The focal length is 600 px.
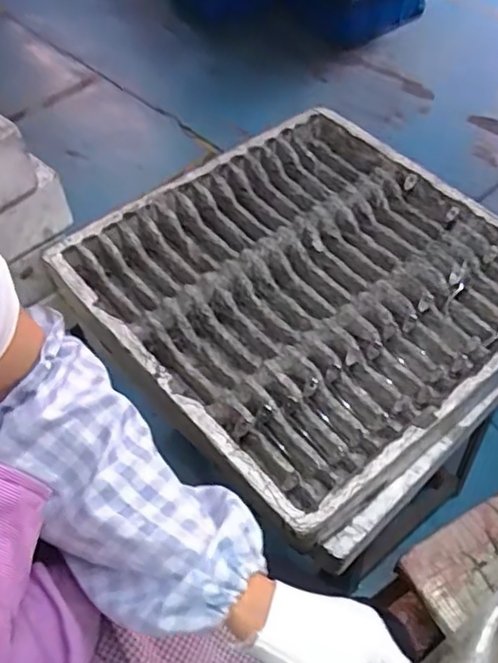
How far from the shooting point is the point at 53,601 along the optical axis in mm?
423

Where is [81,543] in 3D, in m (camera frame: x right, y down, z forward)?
(-0.112, 0.141, 0.397)

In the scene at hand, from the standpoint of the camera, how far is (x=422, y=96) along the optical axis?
2284 millimetres

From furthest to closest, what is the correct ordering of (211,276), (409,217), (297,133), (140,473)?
1. (297,133)
2. (409,217)
3. (211,276)
4. (140,473)

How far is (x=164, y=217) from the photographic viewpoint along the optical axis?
36.79 inches

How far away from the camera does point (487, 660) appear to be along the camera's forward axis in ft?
1.37

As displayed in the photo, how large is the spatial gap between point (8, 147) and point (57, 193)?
0.09 metres

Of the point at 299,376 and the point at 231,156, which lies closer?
the point at 299,376

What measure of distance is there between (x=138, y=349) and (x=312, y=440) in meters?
0.25

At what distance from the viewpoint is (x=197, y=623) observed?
35.9 centimetres

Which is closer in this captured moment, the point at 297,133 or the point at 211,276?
the point at 211,276

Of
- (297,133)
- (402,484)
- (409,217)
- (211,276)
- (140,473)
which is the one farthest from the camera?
(297,133)

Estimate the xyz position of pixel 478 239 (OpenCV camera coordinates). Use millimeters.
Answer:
(341, -136, 893)

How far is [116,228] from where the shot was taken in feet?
2.99

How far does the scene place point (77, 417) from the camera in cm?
41.3

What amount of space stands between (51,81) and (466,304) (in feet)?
7.54

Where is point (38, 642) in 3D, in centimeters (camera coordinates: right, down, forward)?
(-14.6, 21.6, 41.0)

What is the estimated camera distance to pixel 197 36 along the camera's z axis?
265.8 centimetres

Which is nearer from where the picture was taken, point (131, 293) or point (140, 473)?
point (140, 473)

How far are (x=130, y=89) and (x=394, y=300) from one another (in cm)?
190.2

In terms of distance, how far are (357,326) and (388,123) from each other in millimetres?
1675

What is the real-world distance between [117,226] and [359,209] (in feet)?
1.20

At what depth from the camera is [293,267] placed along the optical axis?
0.89 meters
